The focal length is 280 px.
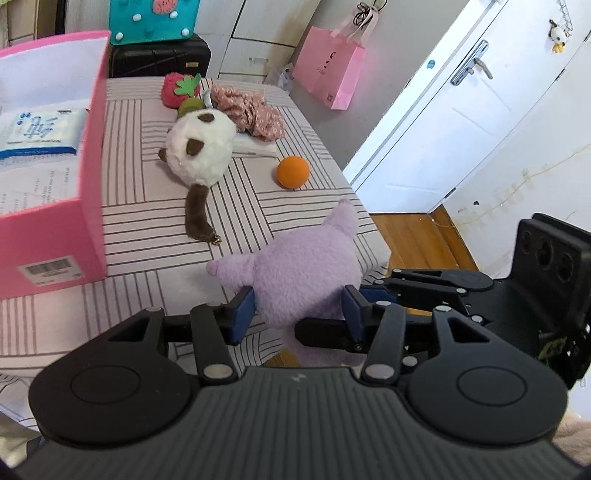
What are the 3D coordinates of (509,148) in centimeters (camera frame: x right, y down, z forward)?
(123.1, -45.8, 120.3)

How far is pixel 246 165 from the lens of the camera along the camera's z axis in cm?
34.2

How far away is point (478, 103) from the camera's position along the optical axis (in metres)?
0.885

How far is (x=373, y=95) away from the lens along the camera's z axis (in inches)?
33.69

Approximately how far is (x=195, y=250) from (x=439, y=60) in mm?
881

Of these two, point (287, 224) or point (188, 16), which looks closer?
point (287, 224)

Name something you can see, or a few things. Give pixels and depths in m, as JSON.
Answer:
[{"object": "purple plush toy", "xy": [296, 273], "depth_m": 0.158}, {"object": "crumpled pink floral cloth", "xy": [255, 114], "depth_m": 0.319}, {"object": "fuzzy strawberry plush", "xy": [181, 91], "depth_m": 0.325}, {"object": "fluffy white-and-brown plush", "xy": [201, 148], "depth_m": 0.249}]

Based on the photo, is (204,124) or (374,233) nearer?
(204,124)

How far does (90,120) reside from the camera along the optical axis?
0.150m

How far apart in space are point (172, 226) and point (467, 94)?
109.5 centimetres

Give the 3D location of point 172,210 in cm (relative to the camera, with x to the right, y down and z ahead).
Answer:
(-12.7, -1.8, 26.1)

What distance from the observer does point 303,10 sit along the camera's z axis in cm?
95.7

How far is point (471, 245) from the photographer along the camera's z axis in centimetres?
152.1

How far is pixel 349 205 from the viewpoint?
195mm

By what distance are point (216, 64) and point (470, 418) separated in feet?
4.354

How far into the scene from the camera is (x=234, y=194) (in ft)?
1.011

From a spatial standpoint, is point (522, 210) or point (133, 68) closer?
point (133, 68)

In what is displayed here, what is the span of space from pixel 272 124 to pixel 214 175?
0.114 metres
